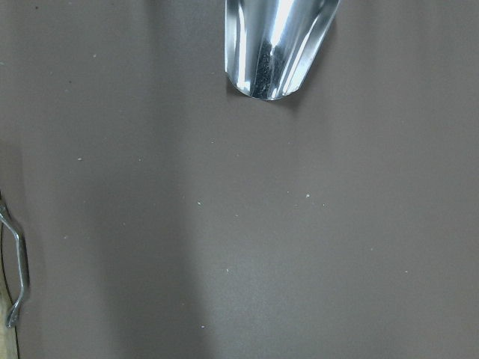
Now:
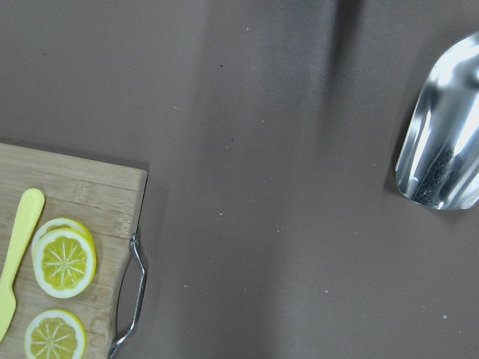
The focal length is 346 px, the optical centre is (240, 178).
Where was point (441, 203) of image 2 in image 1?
[275, 89]
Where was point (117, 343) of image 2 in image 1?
[12, 310]
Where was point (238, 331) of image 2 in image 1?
[128, 264]
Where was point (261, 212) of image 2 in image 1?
[118, 146]
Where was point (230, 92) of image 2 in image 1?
[53, 33]
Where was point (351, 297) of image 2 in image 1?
[222, 202]
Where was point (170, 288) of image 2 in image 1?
[51, 244]
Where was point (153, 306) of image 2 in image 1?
[40, 265]
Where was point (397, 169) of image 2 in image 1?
[227, 70]
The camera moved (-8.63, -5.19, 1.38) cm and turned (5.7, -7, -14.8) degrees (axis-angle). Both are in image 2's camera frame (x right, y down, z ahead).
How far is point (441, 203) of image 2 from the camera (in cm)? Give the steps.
Same point in image 1: (275, 89)
Lens distortion: small
Corrected for the turn = (275, 89) rotated by (-5.7, 7, 14.8) degrees = (334, 140)
Shift in x = 334 − 441 = -107 px
Pixels from centre = 334 − 240 = 94 px
Depth = (focal length × move right − pixels from centre × move ahead) / shift = (346 × (-8.63) − 94 × 1.38) / (-107) = (-2985.98 − 129.72) / (-107) = -3115.7 / (-107) = 29.1 cm
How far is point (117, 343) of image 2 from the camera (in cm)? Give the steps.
Same point in image 1: (12, 310)
Lens distortion: small
Corrected for the turn = (12, 310) rotated by (-5.7, 7, 14.8) degrees = (33, 283)
Shift in x = 33 − 117 = -84 px
Pixels from centre = 33 − 240 = -207 px
Depth = (focal length × move right − pixels from centre × move ahead) / shift = (346 × (-8.63) − (-207) × 1.38) / (-84) = (-2985.98 − (-285.66)) / (-84) = -2700.32 / (-84) = 32.1 cm
